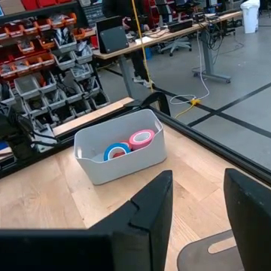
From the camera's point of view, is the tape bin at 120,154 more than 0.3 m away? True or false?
true

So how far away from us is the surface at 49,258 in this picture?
About 0.04 m from the camera.

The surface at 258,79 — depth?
Roughly 2.84 m from the viewpoint.

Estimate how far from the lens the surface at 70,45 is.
I'd say 2.17 m.

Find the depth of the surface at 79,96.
Looks like 2.35 m.

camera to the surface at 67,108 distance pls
The camera is 2.39 m from the surface at 67,108.

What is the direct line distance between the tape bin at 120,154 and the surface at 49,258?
About 0.53 m apart.

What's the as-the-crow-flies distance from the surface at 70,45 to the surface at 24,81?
That's roughly 0.49 m.

